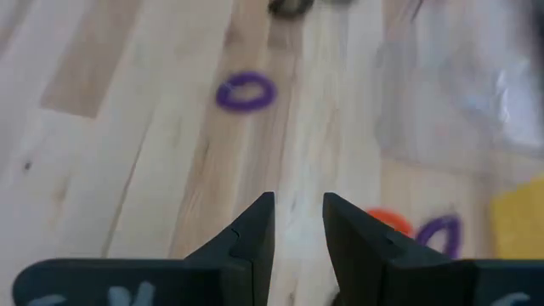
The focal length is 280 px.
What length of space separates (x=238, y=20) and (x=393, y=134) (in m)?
0.199

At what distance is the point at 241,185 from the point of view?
23.7 centimetres

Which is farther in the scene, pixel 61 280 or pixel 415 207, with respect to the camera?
pixel 415 207

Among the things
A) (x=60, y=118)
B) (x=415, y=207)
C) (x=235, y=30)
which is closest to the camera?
(x=60, y=118)

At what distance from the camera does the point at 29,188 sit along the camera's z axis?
206 mm

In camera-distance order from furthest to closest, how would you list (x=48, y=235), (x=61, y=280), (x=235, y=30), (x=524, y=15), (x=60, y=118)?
(x=524, y=15)
(x=235, y=30)
(x=60, y=118)
(x=48, y=235)
(x=61, y=280)

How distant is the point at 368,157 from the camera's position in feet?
0.877

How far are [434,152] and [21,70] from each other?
388mm

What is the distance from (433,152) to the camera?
283mm

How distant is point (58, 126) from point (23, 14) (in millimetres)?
117

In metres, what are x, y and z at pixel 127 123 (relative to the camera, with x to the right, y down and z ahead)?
(-0.125, -0.026, 0.234)

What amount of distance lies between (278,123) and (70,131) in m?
0.175

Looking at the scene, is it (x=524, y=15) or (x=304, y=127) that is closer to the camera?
(x=304, y=127)

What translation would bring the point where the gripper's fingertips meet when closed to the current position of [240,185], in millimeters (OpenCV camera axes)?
(-38, 8, 127)

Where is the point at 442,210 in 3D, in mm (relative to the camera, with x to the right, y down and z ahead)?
(163, 54, 264)

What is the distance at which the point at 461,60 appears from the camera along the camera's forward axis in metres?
0.332

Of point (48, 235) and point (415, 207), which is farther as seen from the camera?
point (415, 207)

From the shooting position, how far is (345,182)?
255 millimetres

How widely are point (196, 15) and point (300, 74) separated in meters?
0.122

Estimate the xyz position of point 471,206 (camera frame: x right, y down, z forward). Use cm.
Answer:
(19.6, 5.1, 27.2)

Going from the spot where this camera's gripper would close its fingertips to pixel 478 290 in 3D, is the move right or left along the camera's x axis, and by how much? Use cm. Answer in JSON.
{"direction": "right", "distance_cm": 1.7}

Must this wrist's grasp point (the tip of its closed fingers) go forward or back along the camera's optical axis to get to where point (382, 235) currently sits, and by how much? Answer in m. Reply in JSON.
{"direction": "back", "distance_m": 0.039}

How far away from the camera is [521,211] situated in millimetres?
241

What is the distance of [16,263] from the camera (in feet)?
0.626

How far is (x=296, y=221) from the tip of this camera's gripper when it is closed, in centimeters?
13.3

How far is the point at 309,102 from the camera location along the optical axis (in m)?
0.274

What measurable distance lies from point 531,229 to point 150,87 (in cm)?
35.1
